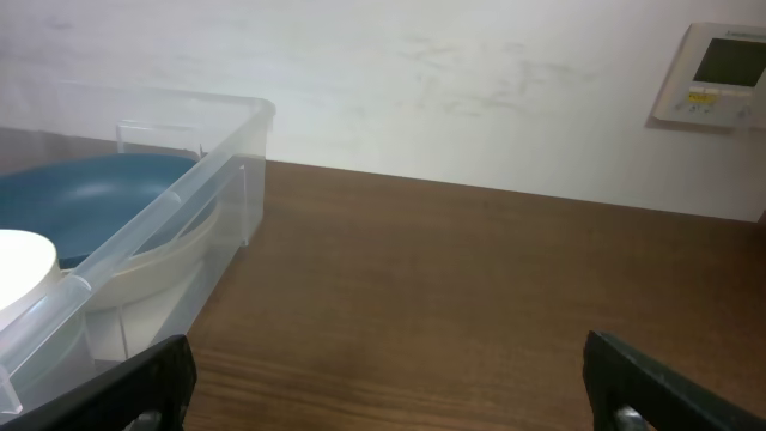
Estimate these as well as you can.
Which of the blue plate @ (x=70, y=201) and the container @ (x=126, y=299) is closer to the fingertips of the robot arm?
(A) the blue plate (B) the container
(B) the container
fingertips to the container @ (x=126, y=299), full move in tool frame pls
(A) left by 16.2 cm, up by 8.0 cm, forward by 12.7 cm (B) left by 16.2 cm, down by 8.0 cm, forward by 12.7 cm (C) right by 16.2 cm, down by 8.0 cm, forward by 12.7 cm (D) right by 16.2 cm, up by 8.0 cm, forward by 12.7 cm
(B) left by 16.2 cm, down by 8.0 cm, forward by 12.7 cm
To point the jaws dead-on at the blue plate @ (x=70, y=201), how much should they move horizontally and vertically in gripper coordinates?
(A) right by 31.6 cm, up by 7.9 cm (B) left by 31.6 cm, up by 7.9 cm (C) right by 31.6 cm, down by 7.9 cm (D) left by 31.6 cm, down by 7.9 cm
(D) left by 31.6 cm, down by 7.9 cm
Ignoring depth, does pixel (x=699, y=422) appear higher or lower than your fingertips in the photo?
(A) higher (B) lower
(B) lower
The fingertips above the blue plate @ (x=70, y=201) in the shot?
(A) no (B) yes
(A) no
